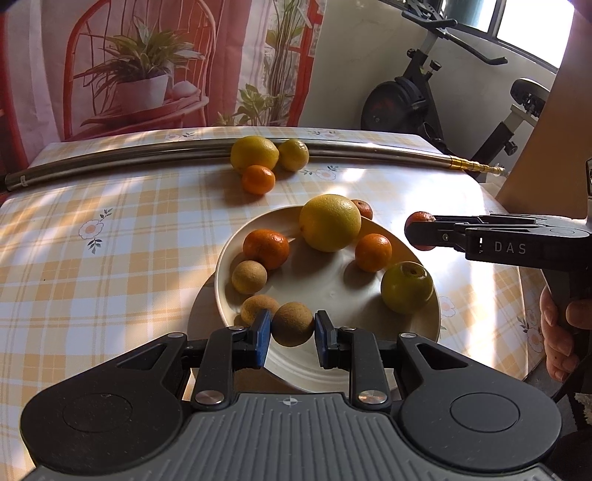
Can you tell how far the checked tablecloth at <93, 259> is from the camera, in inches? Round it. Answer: approx. 9 in
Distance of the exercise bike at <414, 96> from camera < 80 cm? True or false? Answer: false
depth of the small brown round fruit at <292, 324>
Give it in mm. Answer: approx. 138 mm
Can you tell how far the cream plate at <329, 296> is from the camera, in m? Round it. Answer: approx. 0.24 m
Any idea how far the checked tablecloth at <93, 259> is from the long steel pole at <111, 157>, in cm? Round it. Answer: approx. 17 cm
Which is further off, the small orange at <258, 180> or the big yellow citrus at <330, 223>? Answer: the small orange
